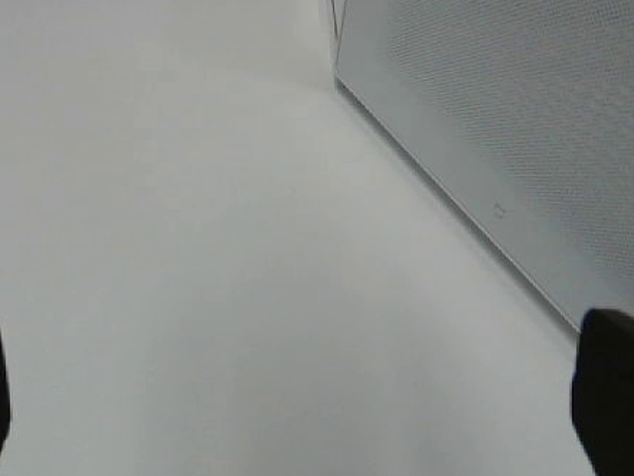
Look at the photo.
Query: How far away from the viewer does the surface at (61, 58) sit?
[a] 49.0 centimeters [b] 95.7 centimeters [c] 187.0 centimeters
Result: a
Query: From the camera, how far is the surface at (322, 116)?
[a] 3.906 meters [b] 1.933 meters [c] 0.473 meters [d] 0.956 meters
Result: c
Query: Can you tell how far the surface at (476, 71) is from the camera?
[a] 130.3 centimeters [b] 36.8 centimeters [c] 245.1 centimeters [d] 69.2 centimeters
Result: b
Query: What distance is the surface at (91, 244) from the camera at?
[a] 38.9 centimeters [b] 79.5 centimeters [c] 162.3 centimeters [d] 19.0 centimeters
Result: a
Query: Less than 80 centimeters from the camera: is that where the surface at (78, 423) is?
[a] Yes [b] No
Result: a
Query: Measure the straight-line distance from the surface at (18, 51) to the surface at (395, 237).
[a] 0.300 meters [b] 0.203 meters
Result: a
